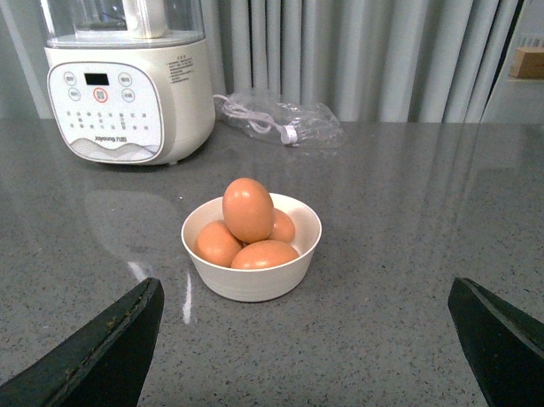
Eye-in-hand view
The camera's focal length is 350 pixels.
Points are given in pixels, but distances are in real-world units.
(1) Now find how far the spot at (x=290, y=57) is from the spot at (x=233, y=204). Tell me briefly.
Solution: roughly 48.1 cm
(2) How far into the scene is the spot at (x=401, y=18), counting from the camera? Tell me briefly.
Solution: The camera is 63.6 cm from the spot at (x=401, y=18).
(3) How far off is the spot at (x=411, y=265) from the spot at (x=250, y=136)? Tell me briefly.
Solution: Estimated: 40.1 cm.
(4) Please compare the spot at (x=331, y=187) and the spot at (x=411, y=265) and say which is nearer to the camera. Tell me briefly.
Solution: The spot at (x=411, y=265), by the look of it.
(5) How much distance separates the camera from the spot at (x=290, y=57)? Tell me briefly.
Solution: About 66.9 cm from the camera.
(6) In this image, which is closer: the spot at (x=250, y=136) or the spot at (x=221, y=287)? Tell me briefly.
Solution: the spot at (x=221, y=287)
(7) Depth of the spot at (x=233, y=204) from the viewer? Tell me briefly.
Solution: About 28.2 cm from the camera.
